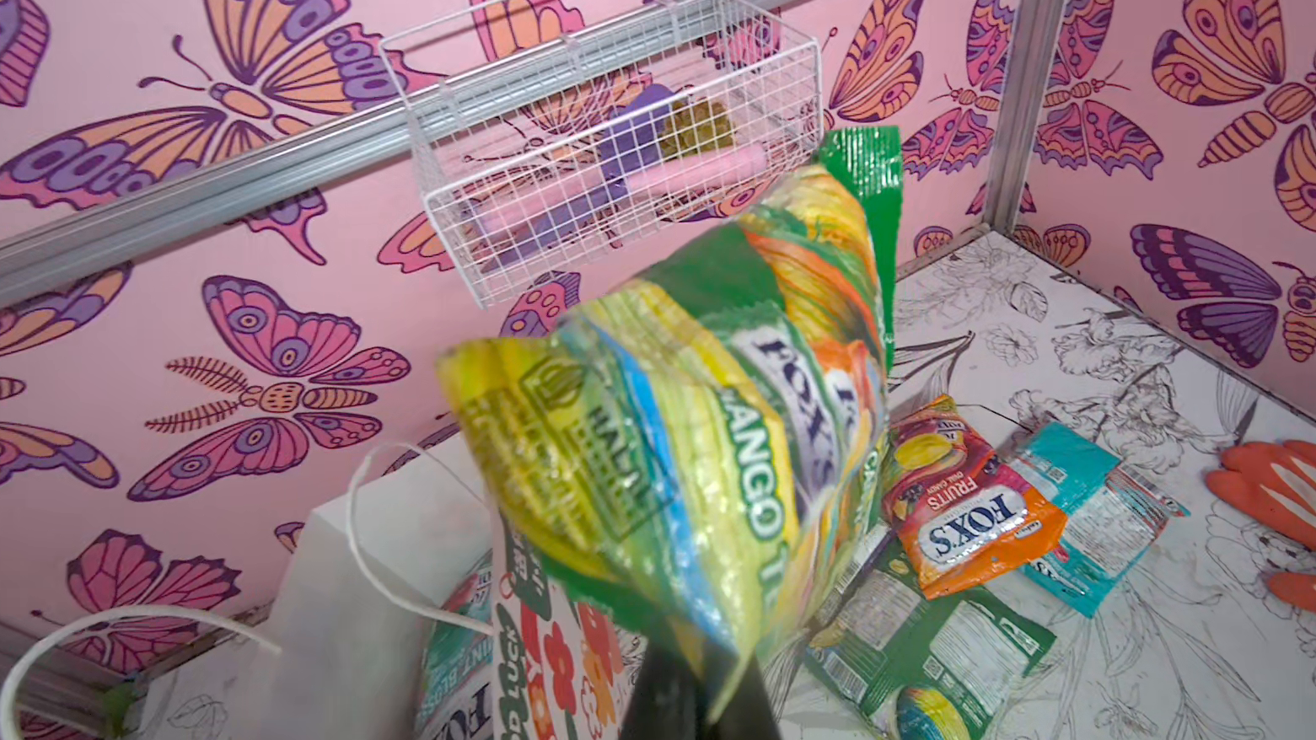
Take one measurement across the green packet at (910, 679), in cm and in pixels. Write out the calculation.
True span ≈ 13.1 cm
Endpoints: (877, 732), (969, 589)
Apparent span = √((969 - 877)² + (732 - 589)²) = 170 px
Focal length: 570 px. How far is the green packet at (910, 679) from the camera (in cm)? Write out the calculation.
Distance from the camera = focal length × true span / apparent span = 570 × 13.1 / 170 = 43.9 cm
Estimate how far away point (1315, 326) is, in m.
0.564
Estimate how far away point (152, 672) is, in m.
0.589
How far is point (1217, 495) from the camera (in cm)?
51.2
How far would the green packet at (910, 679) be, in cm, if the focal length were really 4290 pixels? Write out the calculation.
Distance from the camera = focal length × true span / apparent span = 4290 × 13.1 / 170 = 330.6 cm
